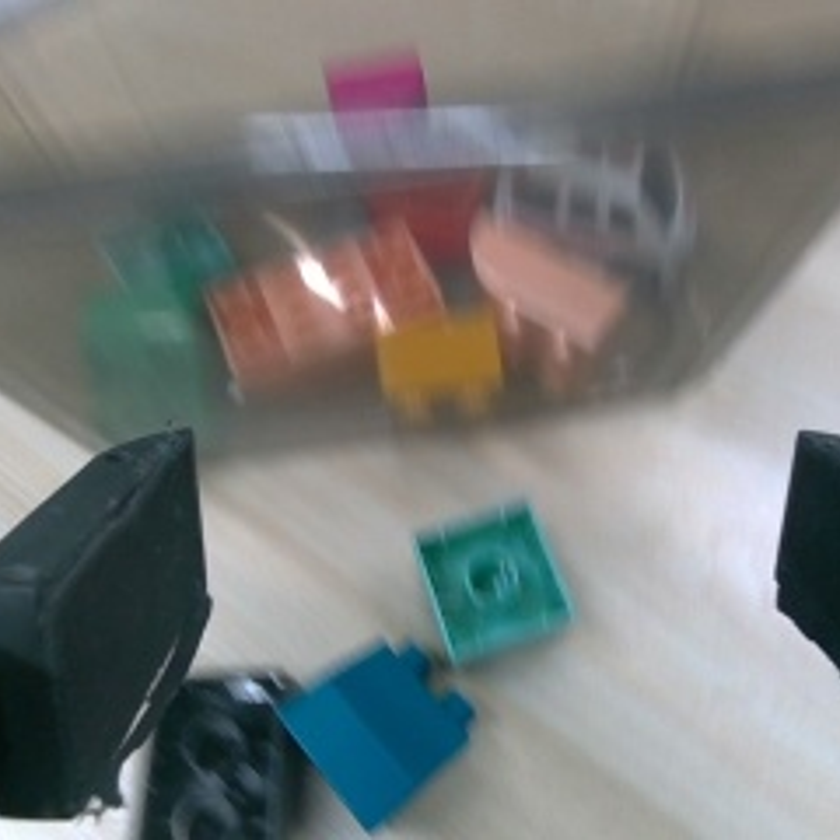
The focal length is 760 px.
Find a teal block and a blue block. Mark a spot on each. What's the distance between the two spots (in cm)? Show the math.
Teal block: pixel (495, 586), depth ≈ 19.2 cm
Blue block: pixel (379, 729), depth ≈ 16.4 cm
Gap across the image ≈ 3.7 cm
Depth gap = 19.2 - 16.4 = 2.8 cm
Total distance = √(gap across the image² + depth gap²) = √(3.7² + 2.8²) = 4.6 cm
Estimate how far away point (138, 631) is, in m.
0.077
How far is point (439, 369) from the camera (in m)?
0.182
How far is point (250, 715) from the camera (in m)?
0.174
